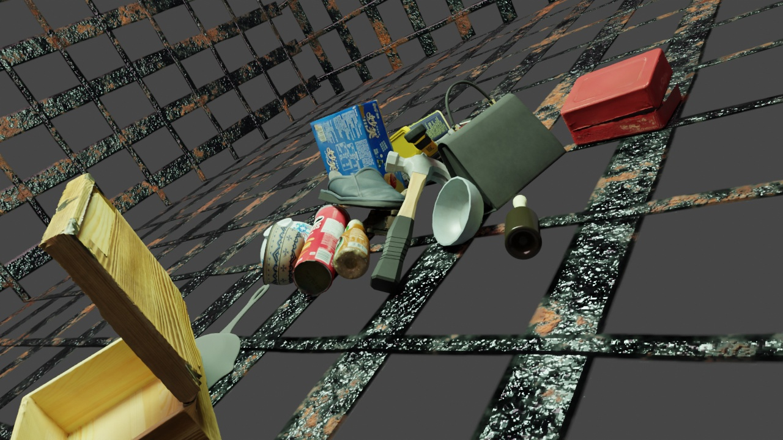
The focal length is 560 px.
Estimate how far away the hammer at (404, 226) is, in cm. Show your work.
Opposite edges: (412, 156), (394, 290)
Physical size across the view: about 22.4 cm
Apparent size = sqrt((412 - 394)^2 + (290 - 156)^2) = 135 px
Distance from the camera = focal length * physical size / apparent size = 560 * 22.4 / 135 = 92.9 cm
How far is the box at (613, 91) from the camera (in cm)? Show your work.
Opposite edges: (566, 126), (678, 85)
Physical size across the view: about 19.9 cm
Apparent size = sqrt((678 - 566)^2 + (126 - 85)^2) = 119 px
Distance from the camera = focal length * physical size / apparent size = 560 * 19.9 / 119 = 93.6 cm
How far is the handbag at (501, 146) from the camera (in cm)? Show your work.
Opposite edges: (453, 177), (531, 110)
Physical size across the view: about 16.5 cm
Apparent size = sqrt((531 - 453)^2 + (177 - 110)^2) = 103 px
Distance from the camera = focal length * physical size / apparent size = 560 * 16.5 / 103 = 89.7 cm
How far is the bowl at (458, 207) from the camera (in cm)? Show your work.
Opposite edges: (457, 176), (457, 245)
Physical size across the view: about 10.4 cm
Apparent size = 245 - 176 = 69 px
Distance from the camera = focal length * physical size / apparent size = 560 * 10.4 / 69 = 84.4 cm
